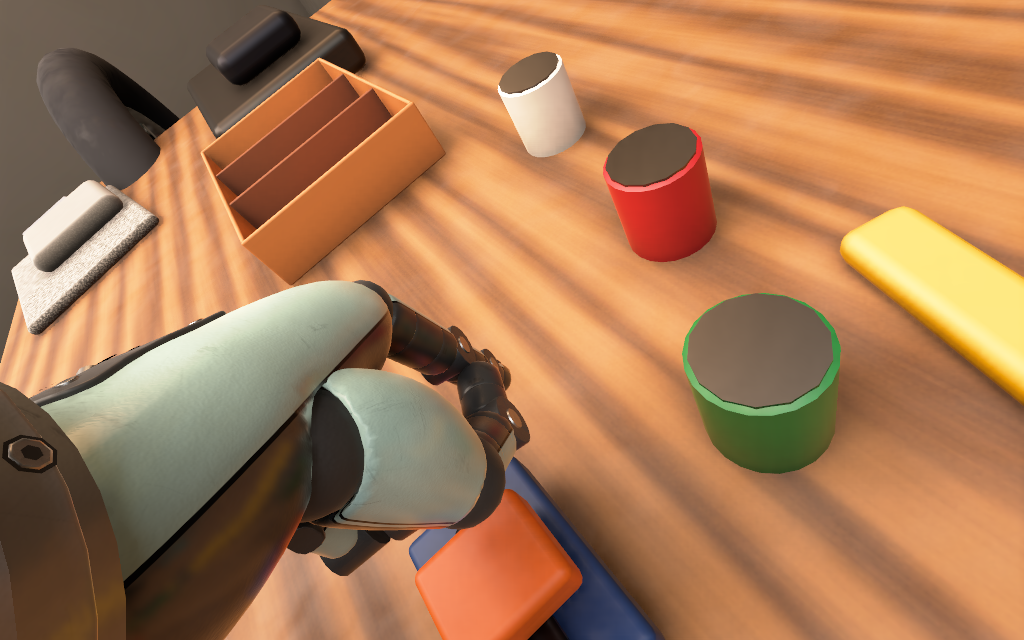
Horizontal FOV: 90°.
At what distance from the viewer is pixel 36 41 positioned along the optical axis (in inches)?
59.45

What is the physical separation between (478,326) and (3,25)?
78.81 inches

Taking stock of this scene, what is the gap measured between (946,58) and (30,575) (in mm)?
407

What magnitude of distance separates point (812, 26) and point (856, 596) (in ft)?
1.16

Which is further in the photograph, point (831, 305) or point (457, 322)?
point (457, 322)

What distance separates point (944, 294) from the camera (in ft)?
0.65

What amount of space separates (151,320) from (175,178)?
0.35m

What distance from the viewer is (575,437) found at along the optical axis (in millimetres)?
250

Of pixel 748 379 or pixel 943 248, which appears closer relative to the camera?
pixel 748 379

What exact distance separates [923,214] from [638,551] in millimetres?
190

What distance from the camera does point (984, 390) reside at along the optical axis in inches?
7.50

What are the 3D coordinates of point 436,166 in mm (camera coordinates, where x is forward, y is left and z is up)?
(459, 67, 136)

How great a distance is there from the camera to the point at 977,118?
0.26m

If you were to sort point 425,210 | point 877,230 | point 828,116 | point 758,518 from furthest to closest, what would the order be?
point 425,210 → point 828,116 → point 877,230 → point 758,518

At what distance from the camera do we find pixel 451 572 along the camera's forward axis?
178mm

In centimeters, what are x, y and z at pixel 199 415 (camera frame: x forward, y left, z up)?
(6.5, 3.9, -1.2)

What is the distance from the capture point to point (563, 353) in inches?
11.08

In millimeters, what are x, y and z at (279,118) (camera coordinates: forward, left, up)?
(624, 281, 243)

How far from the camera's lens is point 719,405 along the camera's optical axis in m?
0.17

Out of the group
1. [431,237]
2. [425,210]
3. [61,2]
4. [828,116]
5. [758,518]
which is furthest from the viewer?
[61,2]

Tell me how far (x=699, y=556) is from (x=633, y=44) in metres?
0.40

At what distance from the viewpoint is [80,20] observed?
1.54m

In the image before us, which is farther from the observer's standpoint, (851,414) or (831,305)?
(831,305)
